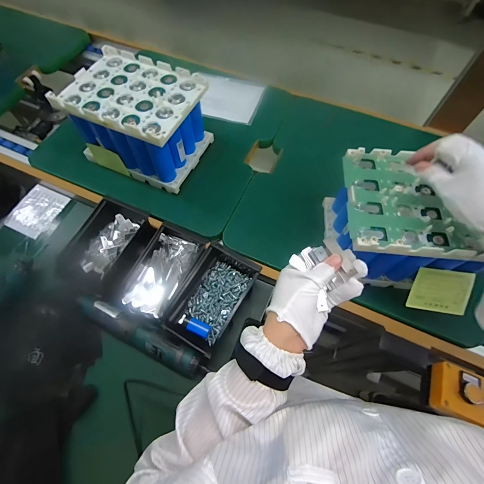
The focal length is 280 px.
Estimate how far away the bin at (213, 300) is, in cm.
48.6
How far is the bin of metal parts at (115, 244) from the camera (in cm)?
54.0
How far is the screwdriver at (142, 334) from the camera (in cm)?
48.7
